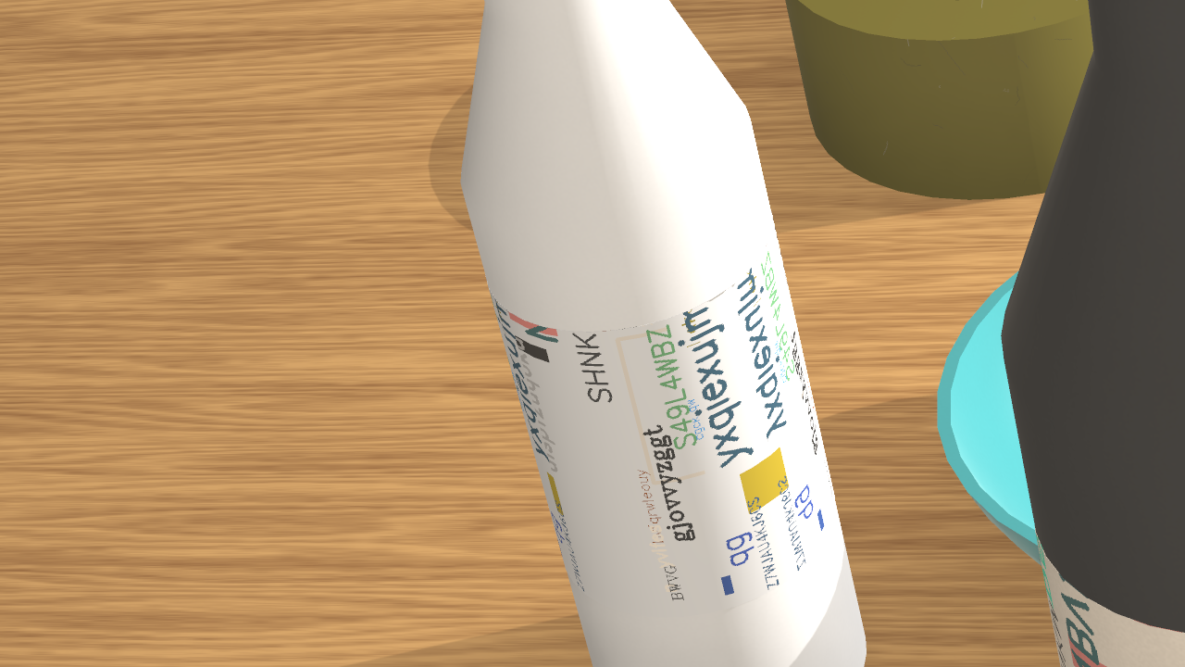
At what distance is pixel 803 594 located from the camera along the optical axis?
33.32 inches

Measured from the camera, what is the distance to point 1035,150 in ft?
3.29

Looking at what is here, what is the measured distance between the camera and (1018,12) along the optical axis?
38.96 inches

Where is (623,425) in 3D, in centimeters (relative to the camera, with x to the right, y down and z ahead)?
(0.6, 1.9, 81.1)

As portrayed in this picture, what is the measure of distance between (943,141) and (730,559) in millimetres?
207

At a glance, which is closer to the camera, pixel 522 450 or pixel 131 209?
pixel 522 450

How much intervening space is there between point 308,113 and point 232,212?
0.05 metres

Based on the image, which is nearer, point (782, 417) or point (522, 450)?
point (782, 417)

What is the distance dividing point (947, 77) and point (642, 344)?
21.9 cm

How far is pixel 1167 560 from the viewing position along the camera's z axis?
0.63 m

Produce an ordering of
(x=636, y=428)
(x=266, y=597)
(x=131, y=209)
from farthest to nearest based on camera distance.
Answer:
1. (x=131, y=209)
2. (x=266, y=597)
3. (x=636, y=428)

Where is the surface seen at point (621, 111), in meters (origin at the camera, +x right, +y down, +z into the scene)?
(0.006, -0.043, 0.778)

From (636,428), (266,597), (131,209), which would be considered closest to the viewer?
(636,428)

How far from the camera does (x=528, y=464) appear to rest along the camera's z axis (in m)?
0.96

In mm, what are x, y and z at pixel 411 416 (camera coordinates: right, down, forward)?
(-45, 20, 988)

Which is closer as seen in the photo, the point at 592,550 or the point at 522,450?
the point at 592,550

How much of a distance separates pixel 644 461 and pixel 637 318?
3.6 centimetres

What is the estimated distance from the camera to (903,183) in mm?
1021

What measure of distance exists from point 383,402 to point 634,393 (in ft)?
0.66

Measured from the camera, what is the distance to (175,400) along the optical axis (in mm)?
1016

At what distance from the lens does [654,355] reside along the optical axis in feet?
2.63

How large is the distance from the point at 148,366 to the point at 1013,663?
270mm

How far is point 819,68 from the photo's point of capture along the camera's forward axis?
1.02m
